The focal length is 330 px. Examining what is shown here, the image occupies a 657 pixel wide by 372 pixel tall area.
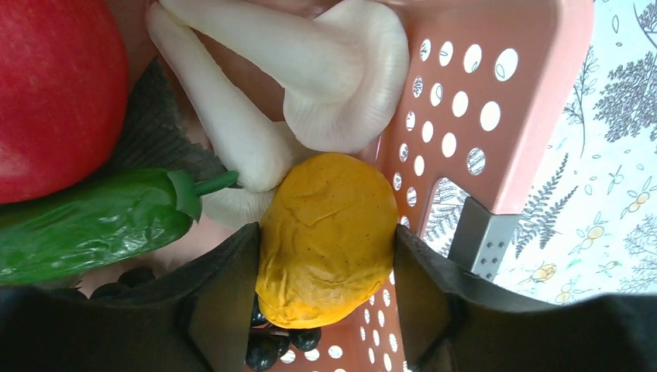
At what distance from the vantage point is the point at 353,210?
0.125 m

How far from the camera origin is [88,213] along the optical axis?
0.105 m

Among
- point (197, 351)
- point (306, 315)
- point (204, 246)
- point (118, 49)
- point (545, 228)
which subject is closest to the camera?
point (197, 351)

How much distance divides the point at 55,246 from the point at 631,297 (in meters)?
0.136

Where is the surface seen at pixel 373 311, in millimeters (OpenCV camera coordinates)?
(23, 67, 182)

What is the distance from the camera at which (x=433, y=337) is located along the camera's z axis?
0.282 ft

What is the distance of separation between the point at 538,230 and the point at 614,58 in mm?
108

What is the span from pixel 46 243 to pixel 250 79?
0.315 feet

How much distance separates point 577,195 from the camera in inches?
8.45

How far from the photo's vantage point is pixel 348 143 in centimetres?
14.7

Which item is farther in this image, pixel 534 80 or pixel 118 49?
pixel 118 49

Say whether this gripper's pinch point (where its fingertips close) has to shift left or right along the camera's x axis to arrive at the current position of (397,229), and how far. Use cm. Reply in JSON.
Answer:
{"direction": "right", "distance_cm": 3.0}

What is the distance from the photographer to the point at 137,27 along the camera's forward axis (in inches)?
5.13

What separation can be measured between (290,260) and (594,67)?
0.616ft

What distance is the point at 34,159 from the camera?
0.093 metres

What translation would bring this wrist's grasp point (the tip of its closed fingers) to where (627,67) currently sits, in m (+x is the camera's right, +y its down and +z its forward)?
(0.164, -0.085, 0.030)

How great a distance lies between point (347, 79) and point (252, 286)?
91 millimetres

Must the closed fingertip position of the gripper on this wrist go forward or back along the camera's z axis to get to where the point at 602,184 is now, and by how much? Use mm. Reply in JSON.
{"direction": "forward", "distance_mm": 64}

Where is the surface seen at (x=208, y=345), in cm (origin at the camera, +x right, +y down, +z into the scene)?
(-3.1, 3.9, 8.3)

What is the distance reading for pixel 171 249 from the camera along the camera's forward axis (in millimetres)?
177

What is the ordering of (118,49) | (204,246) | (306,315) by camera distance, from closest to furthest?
1. (118,49)
2. (306,315)
3. (204,246)

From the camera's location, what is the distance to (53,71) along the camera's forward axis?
8.9 cm

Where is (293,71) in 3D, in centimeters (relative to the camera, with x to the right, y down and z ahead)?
(-1.4, -4.6, 12.9)

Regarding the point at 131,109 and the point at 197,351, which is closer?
the point at 197,351

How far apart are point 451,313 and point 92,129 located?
11.6 cm

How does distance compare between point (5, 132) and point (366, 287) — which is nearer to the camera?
point (5, 132)

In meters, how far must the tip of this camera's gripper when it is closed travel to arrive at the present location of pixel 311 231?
0.026
